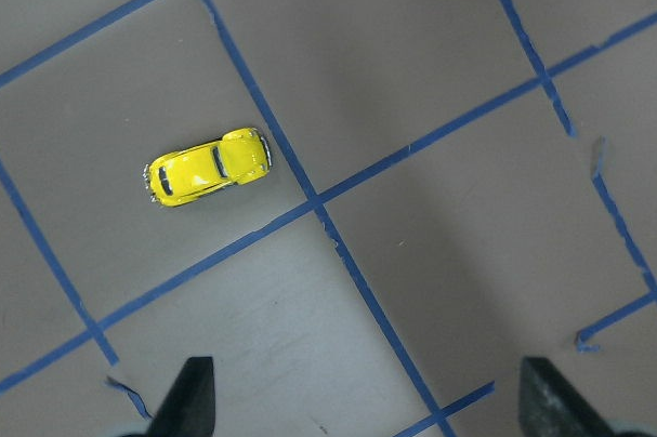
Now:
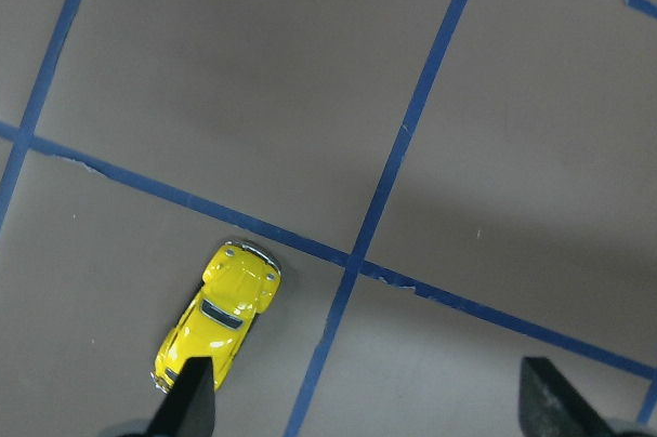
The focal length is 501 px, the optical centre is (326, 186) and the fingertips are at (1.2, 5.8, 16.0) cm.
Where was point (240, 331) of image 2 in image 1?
[220, 182]
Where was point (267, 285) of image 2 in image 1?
[257, 170]
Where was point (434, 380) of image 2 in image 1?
[306, 309]
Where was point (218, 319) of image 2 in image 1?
[215, 164]
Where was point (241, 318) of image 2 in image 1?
[228, 176]
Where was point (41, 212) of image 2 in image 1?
[162, 24]
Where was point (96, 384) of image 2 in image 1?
[105, 145]
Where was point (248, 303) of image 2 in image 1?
[238, 171]
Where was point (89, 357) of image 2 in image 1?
[115, 126]
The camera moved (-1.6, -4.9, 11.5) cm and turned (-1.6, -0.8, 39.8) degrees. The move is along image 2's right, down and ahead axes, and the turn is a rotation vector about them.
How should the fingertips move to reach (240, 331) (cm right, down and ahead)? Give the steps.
Same point in image 1: (220, 182)
Lens distortion: small
With the camera's turn undone = (220, 182) rotated by (1.6, 0.8, -39.8) degrees = (244, 235)
Parallax in y = 235 - 331 = -96 px
Pixels from centre = 235 - 186 = 49 px
Depth = (focal length · move down - pixels from centre · move ahead) / parallax = (501 · (-4.9) - 49 · 11.5) / (-96) = (-2454.9 - 563.5) / (-96) = -3018.4 / (-96) = 31.4 cm
Right of the camera = (x - centre x) · depth / focal length = (240 - 326) · 31.4 / 501 = -5.4 cm
Down from the camera = (y - centre y) · depth / focal length = (331 - 186) · 31.4 / 501 = 9.1 cm
Offset = (right, down, depth) - fingertips = (-5.4, 9.1, 31.4) - (1.2, 5.8, 16.0) = (-6.6, 3.3, 15.4) cm
Between the fingers? no
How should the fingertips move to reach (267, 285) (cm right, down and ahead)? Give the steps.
Same point in image 1: (257, 170)
Lens distortion: small
With the camera's turn undone = (257, 170) rotated by (1.6, 0.8, -39.8) degrees = (265, 203)
Parallax in y = 203 - 285 = -82 px
Pixels from centre = 203 - 186 = 17 px
Depth = (focal length · move down - pixels from centre · move ahead) / parallax = (501 · (-4.9) - 17 · 11.5) / (-82) = (-2454.9 - 195.5) / (-82) = -2650.4 / (-82) = 32.3 cm
Right of the camera = (x - centre x) · depth / focal length = (267 - 326) · 32.3 / 501 = -3.8 cm
Down from the camera = (y - centre y) · depth / focal length = (285 - 186) · 32.3 / 501 = 6.4 cm
Offset = (right, down, depth) - fingertips = (-3.8, 6.4, 32.3) - (1.2, 5.8, 16.0) = (-5.0, 0.6, 16.3) cm
Between the fingers? no
